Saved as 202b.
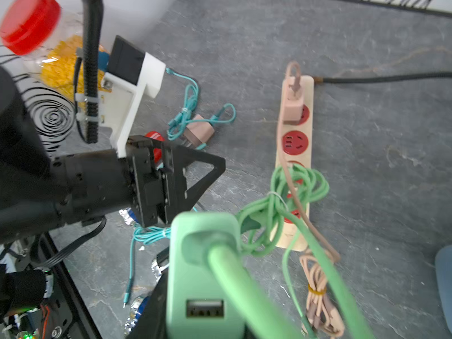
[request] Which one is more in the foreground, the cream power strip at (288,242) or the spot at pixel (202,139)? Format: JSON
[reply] {"result": "cream power strip at (288,242)"}
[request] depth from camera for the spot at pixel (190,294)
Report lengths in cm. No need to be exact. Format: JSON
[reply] {"result_cm": 6}
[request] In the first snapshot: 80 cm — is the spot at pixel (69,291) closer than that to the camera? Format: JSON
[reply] {"result": true}
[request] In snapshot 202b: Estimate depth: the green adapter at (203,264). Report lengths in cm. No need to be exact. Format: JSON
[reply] {"result_cm": 6}
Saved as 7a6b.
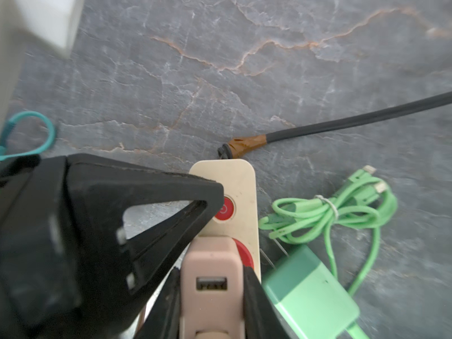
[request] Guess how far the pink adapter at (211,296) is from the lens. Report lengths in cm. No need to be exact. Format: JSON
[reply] {"result_cm": 8}
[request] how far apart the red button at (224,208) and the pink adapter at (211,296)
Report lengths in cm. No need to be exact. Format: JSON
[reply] {"result_cm": 6}
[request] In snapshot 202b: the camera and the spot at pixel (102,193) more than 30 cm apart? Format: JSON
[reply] {"result": false}
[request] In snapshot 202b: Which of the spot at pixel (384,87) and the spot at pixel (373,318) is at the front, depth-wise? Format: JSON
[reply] {"result": "spot at pixel (373,318)"}
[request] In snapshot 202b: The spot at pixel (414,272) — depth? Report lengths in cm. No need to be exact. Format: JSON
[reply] {"result_cm": 25}
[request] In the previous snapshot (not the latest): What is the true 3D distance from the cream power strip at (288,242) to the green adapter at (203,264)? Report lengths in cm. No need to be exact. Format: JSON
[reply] {"result_cm": 22}
